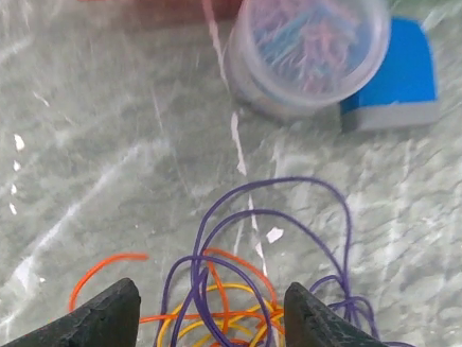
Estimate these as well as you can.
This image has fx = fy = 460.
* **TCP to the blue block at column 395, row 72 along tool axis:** 0.116 meters.
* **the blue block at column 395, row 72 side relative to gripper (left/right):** Right.
